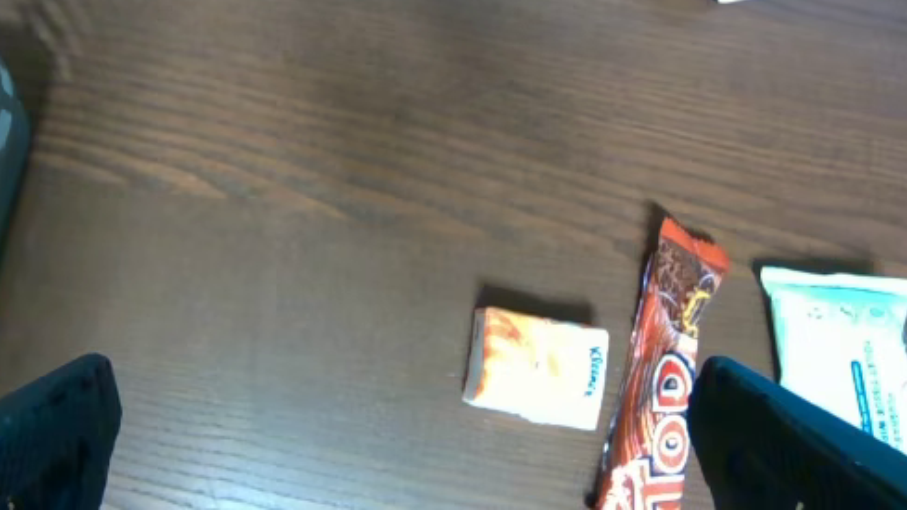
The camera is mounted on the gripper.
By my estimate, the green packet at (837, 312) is 355 millimeters from the camera.
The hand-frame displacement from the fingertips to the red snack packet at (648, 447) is 137 millimeters right, 207 millimeters down and 161 millimeters forward.
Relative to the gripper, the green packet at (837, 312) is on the right.
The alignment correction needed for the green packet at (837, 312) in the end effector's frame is 261 millimeters right and 156 millimeters down.
